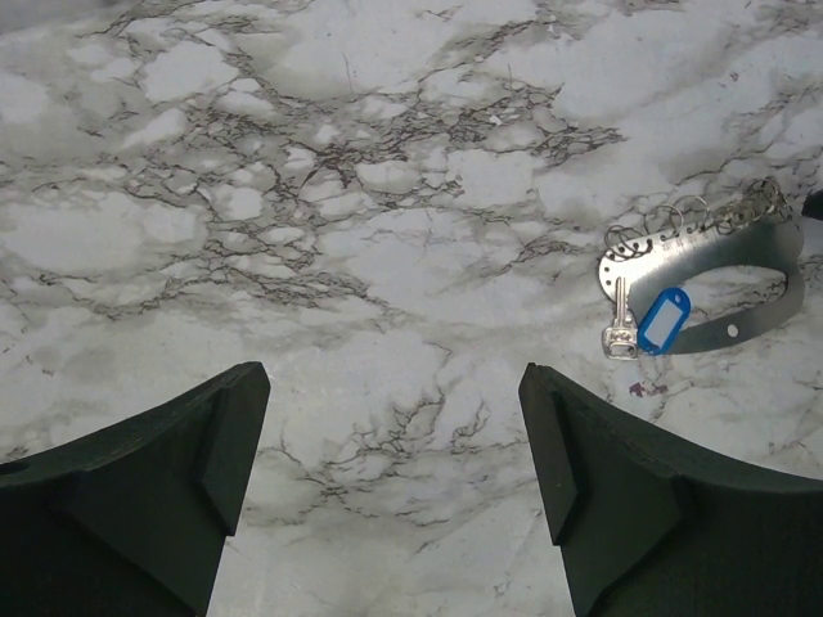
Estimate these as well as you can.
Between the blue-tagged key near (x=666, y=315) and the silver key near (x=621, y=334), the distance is 3 cm.
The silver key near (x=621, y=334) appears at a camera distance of 31 cm.
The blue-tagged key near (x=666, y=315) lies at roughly 32 cm from the camera.
